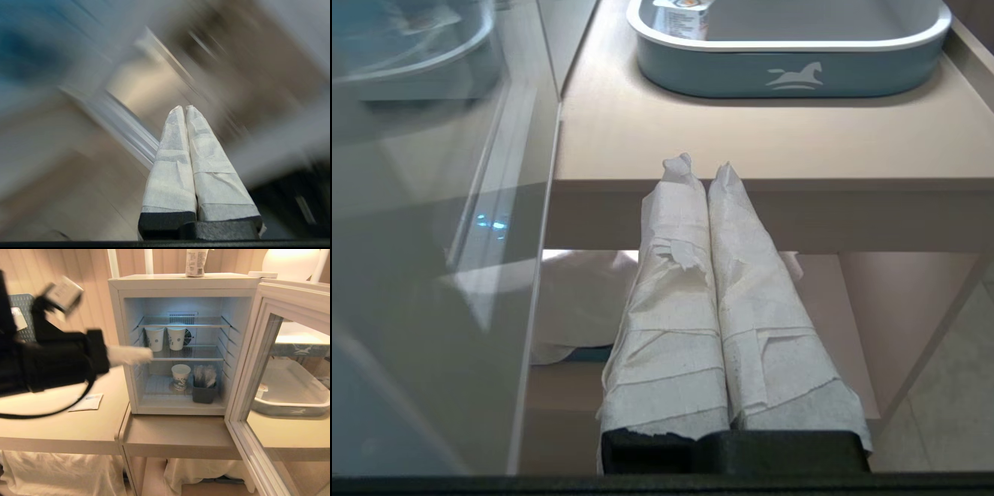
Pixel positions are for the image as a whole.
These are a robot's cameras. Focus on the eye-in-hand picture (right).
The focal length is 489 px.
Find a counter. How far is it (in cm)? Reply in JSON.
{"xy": [797, 144], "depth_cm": 45.9}
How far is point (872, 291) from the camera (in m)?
0.807
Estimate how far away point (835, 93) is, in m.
0.508
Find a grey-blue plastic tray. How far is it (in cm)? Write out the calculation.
Location: (789, 68)
Endpoints: (630, 27), (948, 27)
Size in pixels = 948 - 630 = 318 px
Actual size ≈ 32.5 cm
Depth = focal length · actual size / size in pixels = 489 · 32.5 / 318 = 50.0 cm
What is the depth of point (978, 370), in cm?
125.7
